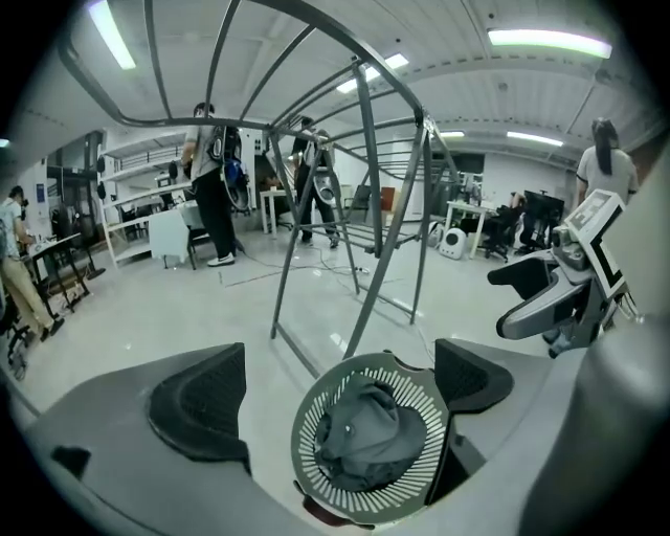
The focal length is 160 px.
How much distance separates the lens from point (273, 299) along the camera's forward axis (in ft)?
3.422

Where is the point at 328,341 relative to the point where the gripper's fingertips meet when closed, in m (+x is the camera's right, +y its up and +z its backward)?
(-0.060, -0.323, -0.637)

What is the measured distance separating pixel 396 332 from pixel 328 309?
1.409ft

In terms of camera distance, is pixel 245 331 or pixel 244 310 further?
pixel 244 310

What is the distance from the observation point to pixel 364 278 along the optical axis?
134.7 cm

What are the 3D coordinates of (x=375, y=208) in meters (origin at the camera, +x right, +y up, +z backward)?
(0.076, 0.119, -0.312)

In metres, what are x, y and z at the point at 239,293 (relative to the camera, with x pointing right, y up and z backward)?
(-0.758, -0.207, -1.087)

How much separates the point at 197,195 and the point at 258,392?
5.686 feet

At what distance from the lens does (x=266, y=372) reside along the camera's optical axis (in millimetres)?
568

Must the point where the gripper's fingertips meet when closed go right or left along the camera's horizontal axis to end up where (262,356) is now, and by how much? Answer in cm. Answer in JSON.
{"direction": "left", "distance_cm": 36.2}

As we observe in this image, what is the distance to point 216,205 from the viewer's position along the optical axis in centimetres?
128.2

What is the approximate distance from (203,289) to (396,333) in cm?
148.9

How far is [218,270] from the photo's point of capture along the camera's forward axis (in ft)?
4.630

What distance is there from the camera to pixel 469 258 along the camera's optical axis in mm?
1980

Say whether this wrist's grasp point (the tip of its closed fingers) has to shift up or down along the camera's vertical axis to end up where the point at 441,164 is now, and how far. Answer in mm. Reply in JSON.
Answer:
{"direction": "up", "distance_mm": 487}

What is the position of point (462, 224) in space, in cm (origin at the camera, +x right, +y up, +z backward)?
(218.6, 74.5, -234.9)

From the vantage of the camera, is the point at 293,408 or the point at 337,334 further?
the point at 337,334

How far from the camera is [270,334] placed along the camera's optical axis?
0.757 meters

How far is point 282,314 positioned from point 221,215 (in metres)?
1.273

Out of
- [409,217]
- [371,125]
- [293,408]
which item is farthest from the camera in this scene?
[409,217]

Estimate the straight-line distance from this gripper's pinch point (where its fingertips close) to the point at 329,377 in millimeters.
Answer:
298

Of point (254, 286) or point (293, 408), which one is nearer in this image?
point (293, 408)

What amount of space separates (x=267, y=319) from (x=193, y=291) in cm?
82.9

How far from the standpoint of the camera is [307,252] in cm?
192.4

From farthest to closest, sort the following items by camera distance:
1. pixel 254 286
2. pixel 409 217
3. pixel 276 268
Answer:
pixel 409 217 > pixel 276 268 > pixel 254 286

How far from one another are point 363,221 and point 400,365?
4.140m

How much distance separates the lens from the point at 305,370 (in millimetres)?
598
